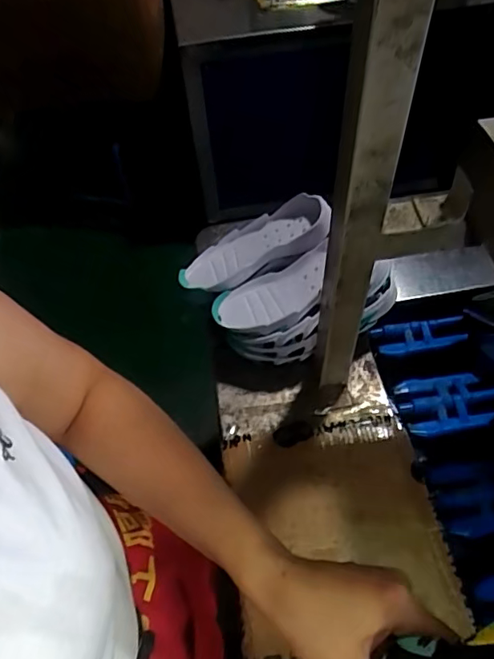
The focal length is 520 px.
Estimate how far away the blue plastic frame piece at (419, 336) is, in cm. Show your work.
Endpoints: (372, 344), (467, 331)
Real span: about 15.1 cm
Apparent span = sqrt((467 - 372)^2 + (344 - 331)^2) = 96 px
Depth = focal length * real span / apparent span = 520 * 15.1 / 96 = 81.8 cm
